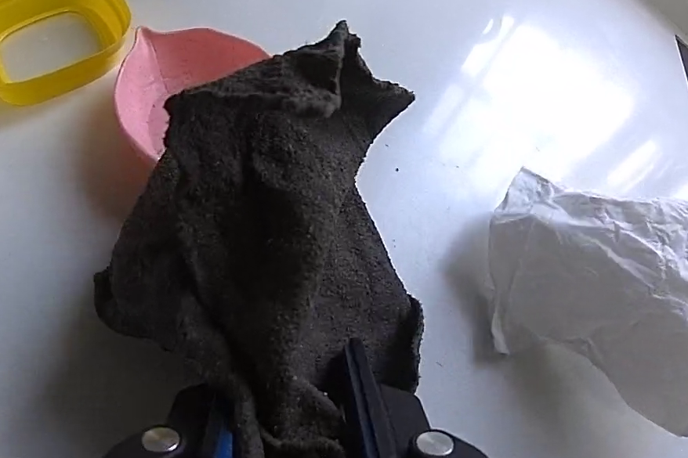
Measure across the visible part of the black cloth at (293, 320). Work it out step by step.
Actual size ≈ 8.6 cm
Endpoints: (112, 328), (421, 316)
Apparent size = √((421 − 112)² + (328 − 316)²) = 309 px
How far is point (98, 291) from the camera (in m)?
0.127
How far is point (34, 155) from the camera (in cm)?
15.7
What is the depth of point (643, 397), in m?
0.128
